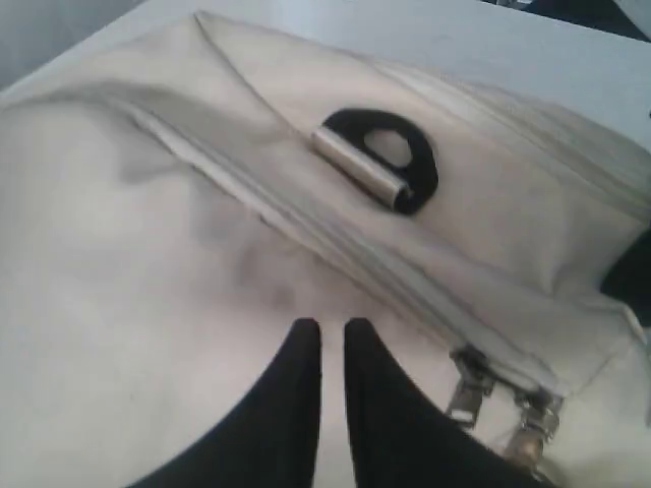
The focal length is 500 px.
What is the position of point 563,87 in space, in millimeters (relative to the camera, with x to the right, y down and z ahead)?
(231, -129, 488)

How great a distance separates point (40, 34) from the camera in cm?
55.2

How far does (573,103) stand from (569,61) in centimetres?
7.6

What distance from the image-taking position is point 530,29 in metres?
0.565

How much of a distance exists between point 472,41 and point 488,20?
5.3cm

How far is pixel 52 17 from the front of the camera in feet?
1.829

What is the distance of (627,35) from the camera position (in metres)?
0.712

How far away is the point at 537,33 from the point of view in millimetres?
559

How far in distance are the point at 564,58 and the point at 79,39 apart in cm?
54.6

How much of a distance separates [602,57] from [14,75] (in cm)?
62.1

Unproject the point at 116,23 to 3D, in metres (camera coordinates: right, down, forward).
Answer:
(-0.227, -0.217, 0.554)

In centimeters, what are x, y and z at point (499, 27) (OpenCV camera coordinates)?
(19.8, -21.8, 56.8)

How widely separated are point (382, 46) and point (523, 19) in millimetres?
176

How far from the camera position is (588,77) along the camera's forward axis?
0.500 meters

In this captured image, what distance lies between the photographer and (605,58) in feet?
1.715

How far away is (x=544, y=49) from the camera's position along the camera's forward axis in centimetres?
53.7

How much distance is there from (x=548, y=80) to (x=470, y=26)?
123 mm

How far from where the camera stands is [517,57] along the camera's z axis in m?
0.527
